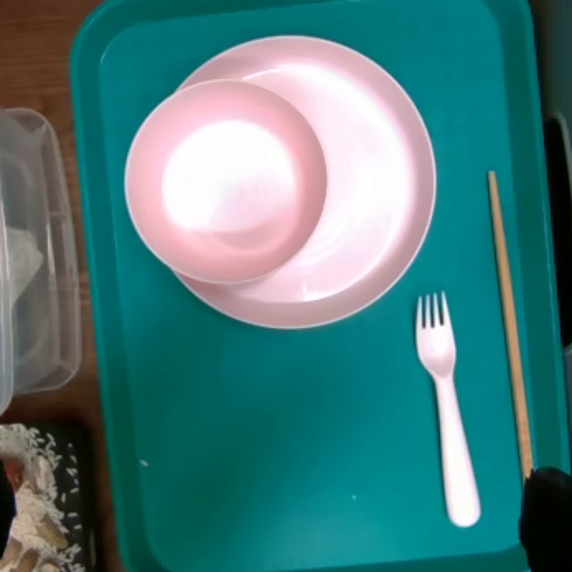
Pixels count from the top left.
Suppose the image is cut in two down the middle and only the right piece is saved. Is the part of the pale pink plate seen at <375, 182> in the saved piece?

Yes

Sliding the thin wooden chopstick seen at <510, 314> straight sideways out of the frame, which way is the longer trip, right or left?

Left

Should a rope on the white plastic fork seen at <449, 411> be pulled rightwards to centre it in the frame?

No

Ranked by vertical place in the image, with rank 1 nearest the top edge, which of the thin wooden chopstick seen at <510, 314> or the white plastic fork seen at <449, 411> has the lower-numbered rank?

The thin wooden chopstick

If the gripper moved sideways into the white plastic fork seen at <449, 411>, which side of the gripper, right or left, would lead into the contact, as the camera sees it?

Right

